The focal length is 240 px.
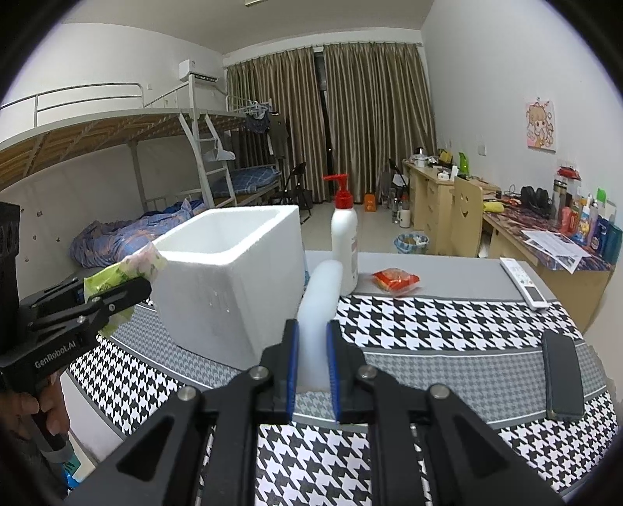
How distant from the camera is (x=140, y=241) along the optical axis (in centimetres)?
120.6

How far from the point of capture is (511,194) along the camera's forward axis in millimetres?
1050

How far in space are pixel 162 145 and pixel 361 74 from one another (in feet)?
9.922

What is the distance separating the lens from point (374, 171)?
3.503 m

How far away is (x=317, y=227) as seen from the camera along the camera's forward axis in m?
2.878

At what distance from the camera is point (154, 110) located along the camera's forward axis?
116.2cm

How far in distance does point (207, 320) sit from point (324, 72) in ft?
13.602

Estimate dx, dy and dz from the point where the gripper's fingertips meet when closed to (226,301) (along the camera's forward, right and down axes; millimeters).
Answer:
(87, -83, -2)

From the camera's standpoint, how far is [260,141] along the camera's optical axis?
3.610 metres

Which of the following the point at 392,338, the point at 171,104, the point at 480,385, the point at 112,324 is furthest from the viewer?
the point at 171,104

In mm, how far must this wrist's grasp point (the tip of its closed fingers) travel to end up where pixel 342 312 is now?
250

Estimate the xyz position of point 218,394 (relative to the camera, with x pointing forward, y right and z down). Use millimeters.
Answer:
(66, -31, 42)

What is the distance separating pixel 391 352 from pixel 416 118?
3.799 meters

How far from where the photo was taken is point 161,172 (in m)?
2.360

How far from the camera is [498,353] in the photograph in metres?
0.244

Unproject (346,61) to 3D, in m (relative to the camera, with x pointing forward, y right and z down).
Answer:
(2.646, 0.531, -3.140)

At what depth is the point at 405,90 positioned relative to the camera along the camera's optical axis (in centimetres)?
271.0

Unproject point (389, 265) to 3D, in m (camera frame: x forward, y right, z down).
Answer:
(0.485, 0.162, 0.000)

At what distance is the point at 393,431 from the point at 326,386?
0.216 feet

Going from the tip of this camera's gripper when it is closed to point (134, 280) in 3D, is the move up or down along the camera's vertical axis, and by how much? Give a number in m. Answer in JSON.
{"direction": "up", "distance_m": 0.025}

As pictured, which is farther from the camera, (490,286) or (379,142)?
(379,142)

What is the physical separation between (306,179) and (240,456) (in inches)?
157.70

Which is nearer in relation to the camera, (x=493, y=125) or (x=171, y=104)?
(x=493, y=125)

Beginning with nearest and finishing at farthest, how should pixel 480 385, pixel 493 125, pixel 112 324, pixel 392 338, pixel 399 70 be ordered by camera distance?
1. pixel 112 324
2. pixel 480 385
3. pixel 392 338
4. pixel 493 125
5. pixel 399 70

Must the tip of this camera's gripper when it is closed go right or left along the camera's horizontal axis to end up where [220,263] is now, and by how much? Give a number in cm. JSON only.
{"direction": "left", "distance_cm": 8.0}

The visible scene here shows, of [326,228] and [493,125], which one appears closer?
[493,125]

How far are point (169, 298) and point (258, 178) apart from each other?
11.072 ft
